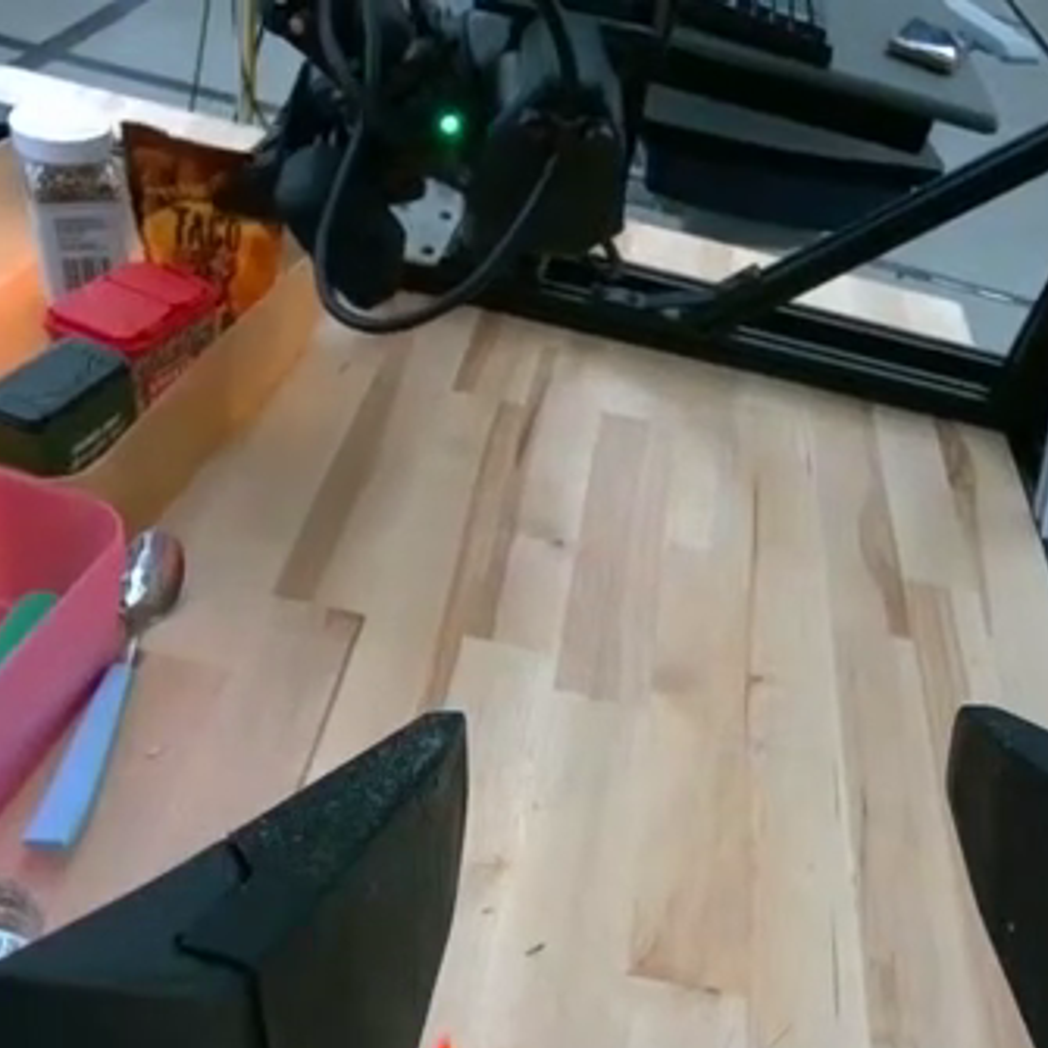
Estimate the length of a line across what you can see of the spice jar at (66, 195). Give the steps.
Physical span ≈ 4.5 cm
Opposite edges: (28, 203), (123, 184)
Apparent span = √((123 − 28)² + (203 − 184)²) = 97 px
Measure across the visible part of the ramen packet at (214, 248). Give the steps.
Physical span ≈ 9.5 cm
Opposite edges: (168, 133), (240, 313)
Apparent span = √((240 − 168)² + (313 − 133)²) = 194 px
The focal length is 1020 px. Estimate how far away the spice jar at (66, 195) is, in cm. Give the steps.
Distance from the camera = focal length × physical span ÷ apparent span = 1020 × 4.5 ÷ 97 = 47.3 cm
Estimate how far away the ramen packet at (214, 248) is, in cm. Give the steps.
Distance from the camera = focal length × physical span ÷ apparent span = 1020 × 9.5 ÷ 194 = 49.9 cm
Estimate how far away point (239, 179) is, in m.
0.482
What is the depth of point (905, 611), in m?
0.536
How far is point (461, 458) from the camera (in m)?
0.546
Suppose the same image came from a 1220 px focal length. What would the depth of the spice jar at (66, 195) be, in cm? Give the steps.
Distance from the camera = focal length × physical span ÷ apparent span = 1220 × 4.5 ÷ 97 = 56.6 cm
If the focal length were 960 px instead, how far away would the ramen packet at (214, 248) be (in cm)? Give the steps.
Distance from the camera = focal length × physical span ÷ apparent span = 960 × 9.5 ÷ 194 = 47.0 cm
